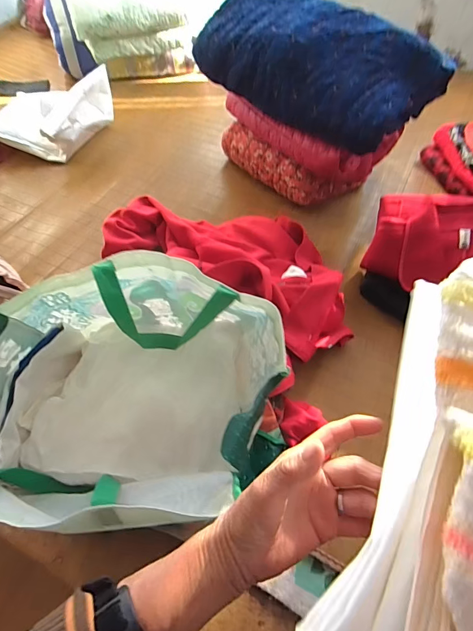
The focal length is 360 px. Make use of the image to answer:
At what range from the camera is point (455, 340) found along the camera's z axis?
8.56 inches

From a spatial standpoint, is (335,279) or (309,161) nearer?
(335,279)

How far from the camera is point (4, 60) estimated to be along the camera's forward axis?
4.537ft

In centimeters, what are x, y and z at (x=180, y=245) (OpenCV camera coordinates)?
(-12.7, -15.8, 82.2)

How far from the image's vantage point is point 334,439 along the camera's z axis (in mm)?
286

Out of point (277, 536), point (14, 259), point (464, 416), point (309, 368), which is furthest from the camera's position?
point (14, 259)

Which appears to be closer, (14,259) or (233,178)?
(14,259)

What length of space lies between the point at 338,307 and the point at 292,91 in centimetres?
45.6

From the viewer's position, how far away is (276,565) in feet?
0.839

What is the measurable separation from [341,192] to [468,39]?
2.836 feet

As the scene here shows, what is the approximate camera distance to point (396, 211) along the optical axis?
0.809 meters

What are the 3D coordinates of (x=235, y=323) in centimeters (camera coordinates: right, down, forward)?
(-0.2, 1.3, 56.1)

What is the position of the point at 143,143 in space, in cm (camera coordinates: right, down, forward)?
(-28.4, -51.8, 110.8)

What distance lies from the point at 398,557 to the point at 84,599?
20.7cm

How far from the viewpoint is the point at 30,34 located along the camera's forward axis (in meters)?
1.482

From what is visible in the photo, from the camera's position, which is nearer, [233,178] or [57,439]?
[57,439]

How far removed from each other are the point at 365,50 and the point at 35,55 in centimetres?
137.9

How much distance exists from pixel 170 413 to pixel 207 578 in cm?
26.2

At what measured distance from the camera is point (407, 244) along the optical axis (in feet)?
2.378

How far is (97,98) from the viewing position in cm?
107.8

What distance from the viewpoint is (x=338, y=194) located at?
3.273 feet

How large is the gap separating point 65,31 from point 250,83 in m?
0.808

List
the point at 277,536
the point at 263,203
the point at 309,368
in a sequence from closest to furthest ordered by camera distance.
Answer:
the point at 277,536
the point at 309,368
the point at 263,203
